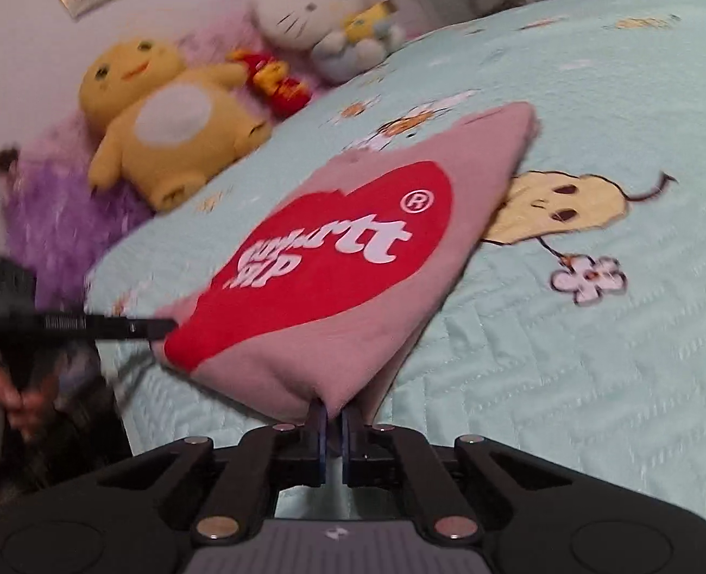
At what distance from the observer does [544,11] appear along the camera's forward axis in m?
0.882

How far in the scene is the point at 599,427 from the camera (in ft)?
0.366

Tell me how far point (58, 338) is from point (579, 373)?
335 mm

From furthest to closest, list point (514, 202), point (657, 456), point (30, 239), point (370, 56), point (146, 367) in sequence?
point (370, 56) > point (30, 239) > point (146, 367) > point (514, 202) > point (657, 456)

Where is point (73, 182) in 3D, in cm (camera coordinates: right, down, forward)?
(-86.8, -34.6, 102.0)

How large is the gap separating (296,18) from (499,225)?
1.490 m

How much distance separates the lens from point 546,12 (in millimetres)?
847

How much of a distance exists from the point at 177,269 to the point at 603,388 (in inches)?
21.57

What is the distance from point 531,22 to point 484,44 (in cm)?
18.6

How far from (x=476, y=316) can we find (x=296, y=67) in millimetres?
1617

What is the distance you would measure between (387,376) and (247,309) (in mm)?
109

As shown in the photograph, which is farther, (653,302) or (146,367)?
(146,367)

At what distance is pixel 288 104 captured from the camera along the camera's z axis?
1.363 metres

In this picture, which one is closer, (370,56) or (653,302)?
(653,302)

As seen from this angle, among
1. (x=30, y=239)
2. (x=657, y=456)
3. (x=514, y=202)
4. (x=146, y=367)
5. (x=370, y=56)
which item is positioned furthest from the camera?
(x=370, y=56)

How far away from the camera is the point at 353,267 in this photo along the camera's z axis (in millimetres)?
234

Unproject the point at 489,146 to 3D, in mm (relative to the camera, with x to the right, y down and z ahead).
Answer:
(100, -104, 274)

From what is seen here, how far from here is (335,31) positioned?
1.349m

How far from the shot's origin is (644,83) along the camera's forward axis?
28.0 centimetres

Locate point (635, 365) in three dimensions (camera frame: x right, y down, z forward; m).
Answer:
(0.104, 0.027, 0.120)

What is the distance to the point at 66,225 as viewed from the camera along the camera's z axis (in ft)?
3.137

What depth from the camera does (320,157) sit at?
0.607 meters

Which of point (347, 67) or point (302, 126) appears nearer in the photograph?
point (302, 126)
